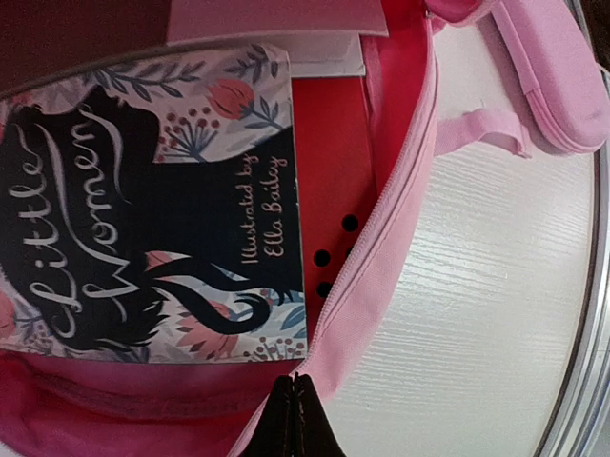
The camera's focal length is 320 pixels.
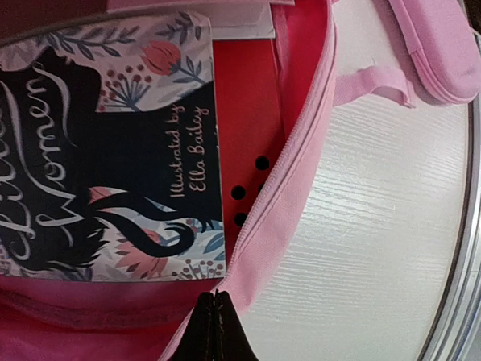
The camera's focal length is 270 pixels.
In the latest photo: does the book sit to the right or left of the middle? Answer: left
